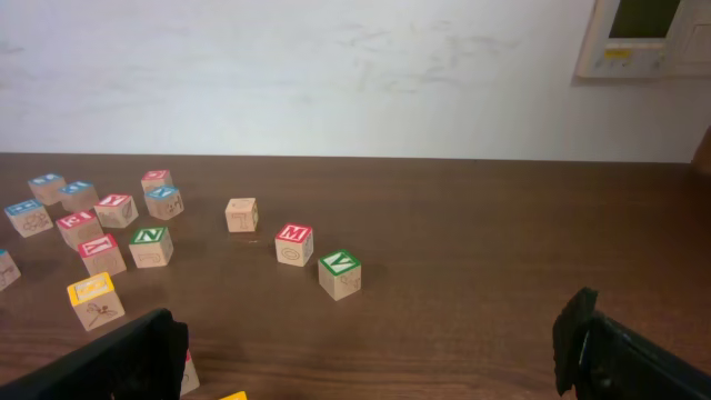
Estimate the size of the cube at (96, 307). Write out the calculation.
Physical size ≈ 4.2 cm
Opposite edges: (85, 279), (104, 324)
Size in the image = √((104 − 85)² + (324 − 279)²) = 49 px
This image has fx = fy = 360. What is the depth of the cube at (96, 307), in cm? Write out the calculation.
Depth = focal length × physical size ÷ size in the image = 360 × 4.2 ÷ 49 = 30.9 cm
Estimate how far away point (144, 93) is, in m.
0.58
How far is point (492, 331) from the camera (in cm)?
30.5
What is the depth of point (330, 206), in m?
0.48
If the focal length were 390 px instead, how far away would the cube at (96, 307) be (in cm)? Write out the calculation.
Depth = focal length × physical size ÷ size in the image = 390 × 4.2 ÷ 49 = 33.4 cm
